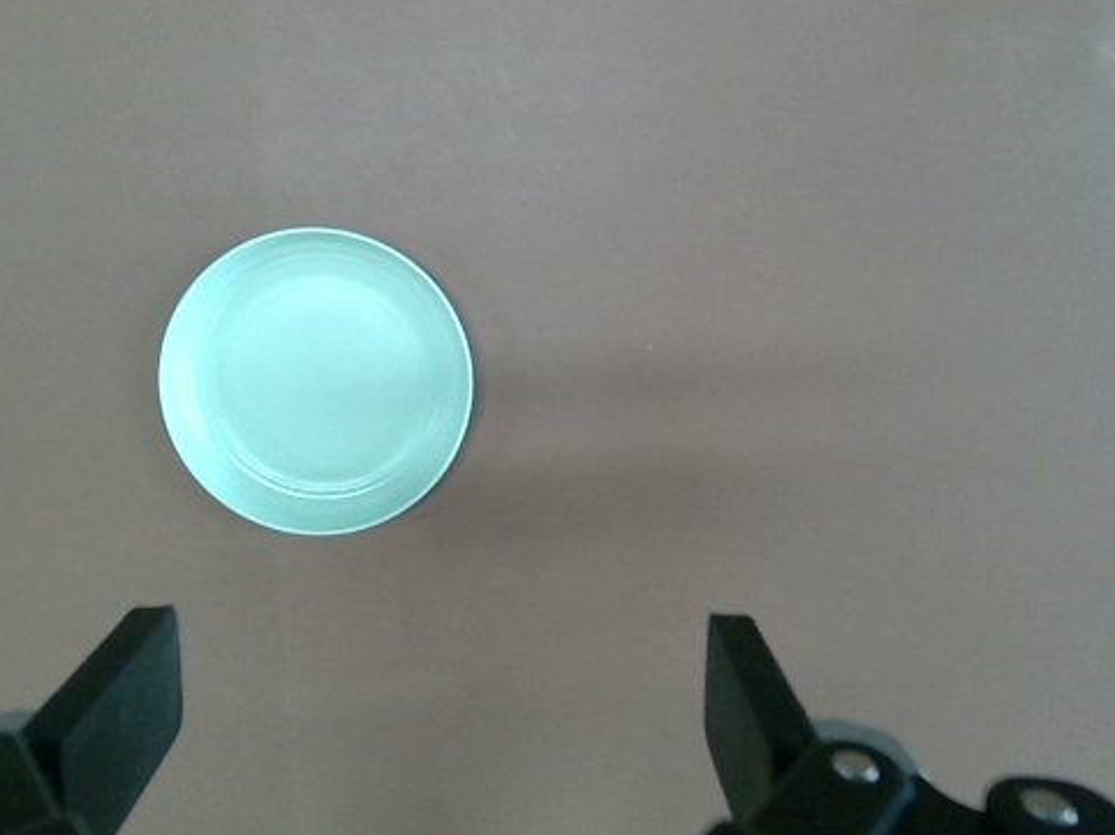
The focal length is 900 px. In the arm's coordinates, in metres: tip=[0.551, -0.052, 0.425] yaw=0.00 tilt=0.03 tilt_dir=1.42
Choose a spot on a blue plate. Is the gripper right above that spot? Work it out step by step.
Blue plate: at (315, 366)
Going straight down, the gripper lands at: (484, 342)
Gap right in the picture ≈ -0.111 m
Gap up in the picture ≈ -0.013 m
Picture right, in the arm's axes = (cos(yaw), sin(yaw)) = (cos(0.00), sin(0.00)) = (1.000, 0.000)
Picture up, in the arm's axes = (-sin(yaw), cos(yaw)) = (0.000, 1.000)
Move = gap right * picture right + gap up * picture up = -0.111 * (1.000, 0.000) + (-0.013) * (0.000, 1.000) = (-0.111, -0.013) m
New position = tip + move = (0.551, -0.052) + (-0.111, -0.013) = (0.440, -0.065) m
Distance to move = sqrt((-0.111)^2 + (-0.013)^2) = 0.112 m
Lined up (within 0.02 m)? 0.112 >= 0.02, so no
